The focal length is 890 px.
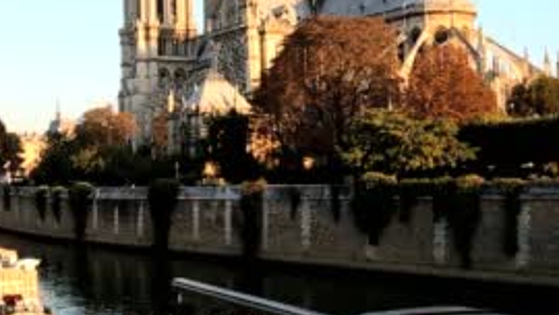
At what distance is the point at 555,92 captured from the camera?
2941 inches

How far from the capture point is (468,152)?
47544 mm

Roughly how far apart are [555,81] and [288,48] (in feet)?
87.5

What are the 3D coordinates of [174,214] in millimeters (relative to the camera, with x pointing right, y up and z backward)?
(-6665, -3635, -56672)

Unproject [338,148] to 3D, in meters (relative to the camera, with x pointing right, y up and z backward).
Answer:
(3.24, 0.49, -49.43)

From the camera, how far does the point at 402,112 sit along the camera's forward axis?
5068 cm

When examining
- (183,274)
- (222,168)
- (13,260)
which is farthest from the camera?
(222,168)

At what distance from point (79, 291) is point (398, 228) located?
1518cm

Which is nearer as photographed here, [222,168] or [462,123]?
[462,123]

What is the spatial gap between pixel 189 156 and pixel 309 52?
699 inches

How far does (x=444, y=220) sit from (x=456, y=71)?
24122mm

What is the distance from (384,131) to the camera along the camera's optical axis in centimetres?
4588

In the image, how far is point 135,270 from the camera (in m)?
48.7

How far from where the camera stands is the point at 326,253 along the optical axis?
4560 cm

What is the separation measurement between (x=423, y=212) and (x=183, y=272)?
13.3 meters

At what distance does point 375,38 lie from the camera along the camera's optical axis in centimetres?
6092

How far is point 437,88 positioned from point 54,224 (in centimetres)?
3254

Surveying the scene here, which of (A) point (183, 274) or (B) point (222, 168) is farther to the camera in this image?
(B) point (222, 168)

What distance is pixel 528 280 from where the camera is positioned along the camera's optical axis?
36.9 metres

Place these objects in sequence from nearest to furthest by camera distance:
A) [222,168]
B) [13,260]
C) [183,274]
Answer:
1. [13,260]
2. [183,274]
3. [222,168]

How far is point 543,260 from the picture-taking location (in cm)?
3658

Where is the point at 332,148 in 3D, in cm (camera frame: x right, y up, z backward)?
(338, 58, -5764)

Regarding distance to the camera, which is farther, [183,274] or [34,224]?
[34,224]
